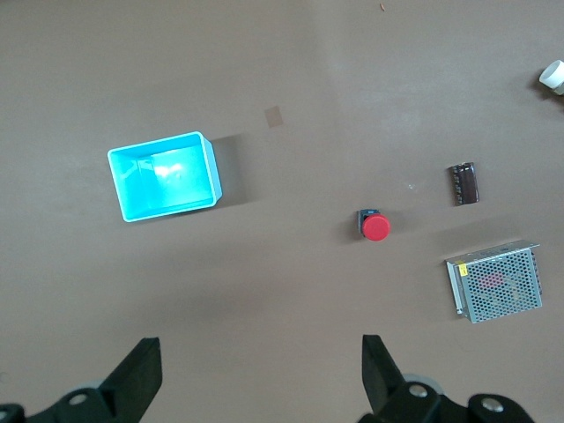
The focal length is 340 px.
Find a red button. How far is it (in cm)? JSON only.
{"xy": [376, 226], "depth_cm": 48.1}
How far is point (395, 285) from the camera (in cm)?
56.7
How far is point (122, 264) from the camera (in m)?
0.59
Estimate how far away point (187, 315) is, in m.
0.59
